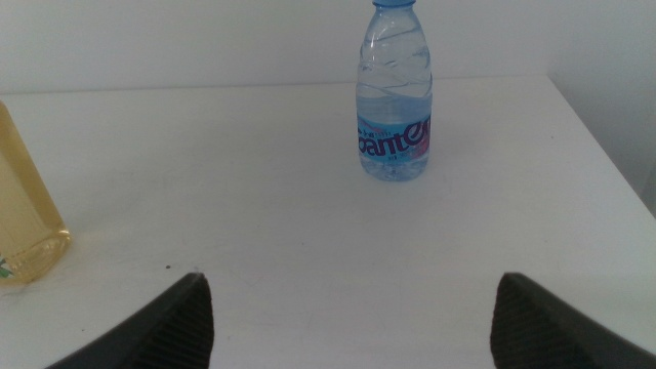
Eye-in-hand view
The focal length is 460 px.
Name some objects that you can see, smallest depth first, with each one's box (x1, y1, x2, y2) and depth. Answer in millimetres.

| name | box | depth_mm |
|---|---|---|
| yellow liquid bottle | [0, 101, 71, 284] | 344 |
| clear plastic water bottle | [357, 0, 433, 181] | 363 |

